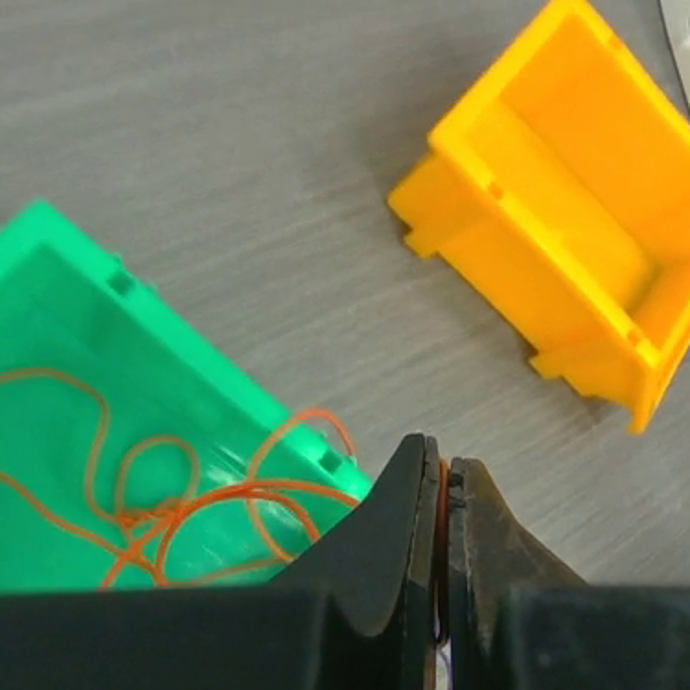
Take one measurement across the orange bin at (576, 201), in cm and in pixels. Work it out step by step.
Actual span: about 13.0 cm
Opposite edges: (501, 312), (687, 124)
Apparent span = sqrt((687 - 501)^2 + (312 - 124)^2) = 264 px
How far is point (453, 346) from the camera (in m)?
0.40
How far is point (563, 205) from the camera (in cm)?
44.1
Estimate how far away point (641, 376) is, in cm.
36.3
